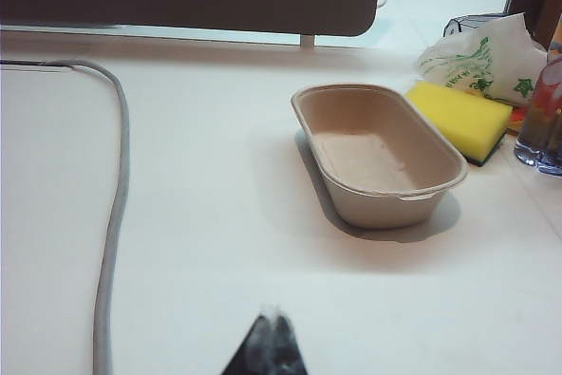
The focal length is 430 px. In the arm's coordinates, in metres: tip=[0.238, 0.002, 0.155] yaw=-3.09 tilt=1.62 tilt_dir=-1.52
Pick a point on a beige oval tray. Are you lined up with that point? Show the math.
Beige oval tray: pixel (380, 153)
Going straight down, the gripper lands: below the picture
Offset right in the picture ≈ 0.071 m
Offset up in the picture ≈ 0.299 m
Picture right, in the arm's axes = (cos(yaw), sin(yaw)) = (cos(-3.09), sin(-3.09)) = (-0.999, -0.052)
Picture up, in the arm's axes = (-sin(yaw), cos(yaw)) = (0.052, -0.999)
Move = offset right × picture right + offset up × picture up = 0.071 × (-0.999, -0.052) + 0.299 × (0.052, -0.999) = (-0.055, -0.302) m
Goal = tip + move = (0.238, 0.002) + (-0.055, -0.302) = (0.183, -0.300) m
Length of the move = √((-0.055)² + (-0.302)²) = 0.307 m
Lined up (within 0.02 m)? 0.307 ≥ 0.02, so no
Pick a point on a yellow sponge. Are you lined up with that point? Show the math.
Yellow sponge: pixel (460, 120)
Going straight down, the gripper lands: below the picture
Offset right in the picture ≈ 0.145 m
Offset up in the picture ≈ 0.312 m
Picture right, in the arm's axes = (cos(yaw), sin(yaw)) = (cos(-3.09), sin(-3.09)) = (-0.999, -0.052)
Picture up, in the arm's axes = (-sin(yaw), cos(yaw)) = (0.052, -0.999)
Move = offset right × picture right + offset up × picture up = 0.145 × (-0.999, -0.052) + 0.312 × (0.052, -0.999) = (-0.129, -0.319) m
Goal = tip + move = (0.238, 0.002) + (-0.129, -0.319) = (0.109, -0.317) m
Length of the move = √((-0.129)² + (-0.319)²) = 0.344 m
Lined up (within 0.02 m)? 0.344 ≥ 0.02, so no
